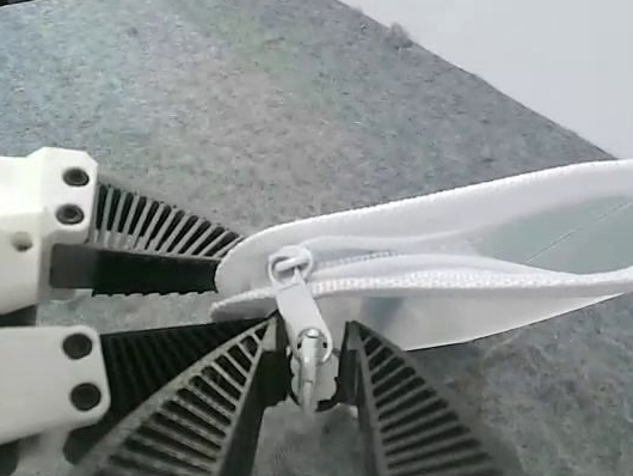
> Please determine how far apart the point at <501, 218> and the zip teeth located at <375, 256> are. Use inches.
1.3 in
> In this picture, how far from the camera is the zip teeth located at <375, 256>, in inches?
5.2 in
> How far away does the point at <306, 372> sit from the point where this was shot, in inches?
4.7 in
